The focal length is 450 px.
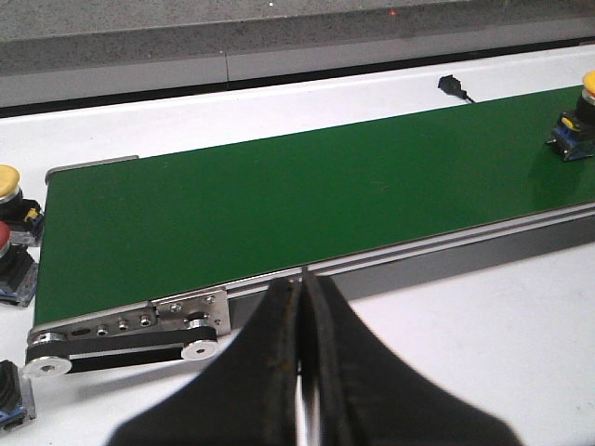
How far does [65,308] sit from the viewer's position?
31.1 cm

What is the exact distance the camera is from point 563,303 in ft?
1.314

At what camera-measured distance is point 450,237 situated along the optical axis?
0.367 metres

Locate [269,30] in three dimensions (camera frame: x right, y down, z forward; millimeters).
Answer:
(-35, -208, 552)

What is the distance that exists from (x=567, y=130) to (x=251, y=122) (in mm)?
334

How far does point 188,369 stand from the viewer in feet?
1.167

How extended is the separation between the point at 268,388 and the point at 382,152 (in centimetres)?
37.5

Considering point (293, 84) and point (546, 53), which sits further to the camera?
point (546, 53)

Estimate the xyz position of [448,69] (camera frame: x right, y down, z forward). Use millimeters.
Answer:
(211, -187, 644)

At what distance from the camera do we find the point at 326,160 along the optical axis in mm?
417

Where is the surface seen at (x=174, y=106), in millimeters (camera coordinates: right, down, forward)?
(-156, -121, 574)

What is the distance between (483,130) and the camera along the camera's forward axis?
44.7 cm

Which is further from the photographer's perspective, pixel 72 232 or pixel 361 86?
pixel 361 86

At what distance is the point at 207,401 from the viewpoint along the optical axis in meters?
0.064

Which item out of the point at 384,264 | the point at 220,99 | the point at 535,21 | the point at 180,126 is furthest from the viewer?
the point at 535,21

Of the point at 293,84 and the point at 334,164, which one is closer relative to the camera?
the point at 334,164

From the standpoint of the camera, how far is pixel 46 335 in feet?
0.977

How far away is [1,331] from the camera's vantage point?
373 mm

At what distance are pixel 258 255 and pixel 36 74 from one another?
377 millimetres

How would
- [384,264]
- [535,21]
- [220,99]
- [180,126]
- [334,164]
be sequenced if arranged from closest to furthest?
[384,264] < [334,164] < [180,126] < [220,99] < [535,21]

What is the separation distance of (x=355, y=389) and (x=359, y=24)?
1.860 feet

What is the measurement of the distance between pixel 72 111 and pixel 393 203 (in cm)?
41.5

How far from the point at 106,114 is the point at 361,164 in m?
0.334
